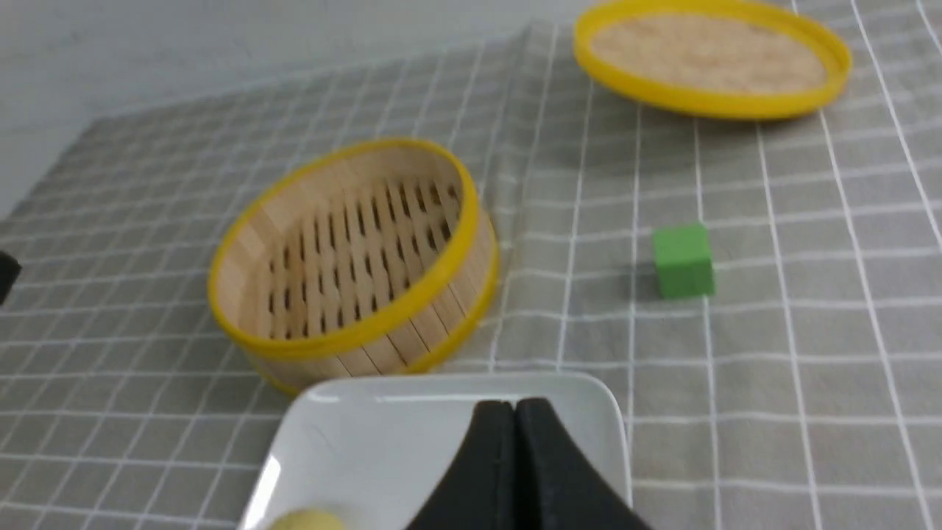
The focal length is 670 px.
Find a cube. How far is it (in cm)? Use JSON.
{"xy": [681, 241], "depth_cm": 45.5}
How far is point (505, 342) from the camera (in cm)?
48.0
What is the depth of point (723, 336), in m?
0.435
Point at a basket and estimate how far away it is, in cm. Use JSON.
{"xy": [355, 271], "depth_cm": 53.5}
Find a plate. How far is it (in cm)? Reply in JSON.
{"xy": [685, 100], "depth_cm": 50.2}
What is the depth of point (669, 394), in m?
0.418
